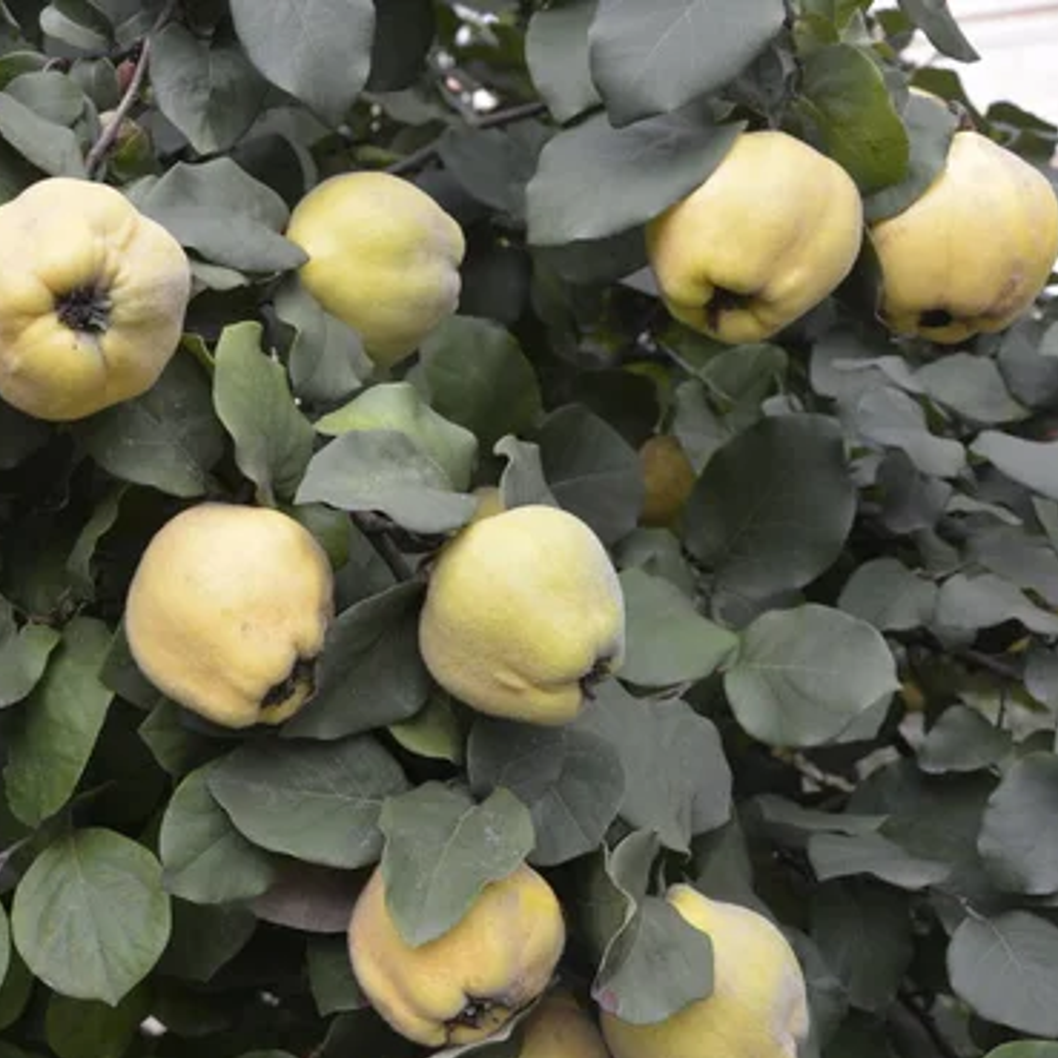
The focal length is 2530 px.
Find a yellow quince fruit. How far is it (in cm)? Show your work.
Pixel: (70, 299)
Endpoints: (24, 190), (116, 402)
Size in pixels = √((116 − 24)² + (402 − 190)²) = 231 px
Actual size ≈ 7.7 cm
Distance = focal length × actual size ÷ size in pixels = 2530 × 7.7 ÷ 231 = 84.3 cm
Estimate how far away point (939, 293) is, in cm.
103.1
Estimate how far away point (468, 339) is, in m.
1.054
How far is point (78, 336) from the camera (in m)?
0.838
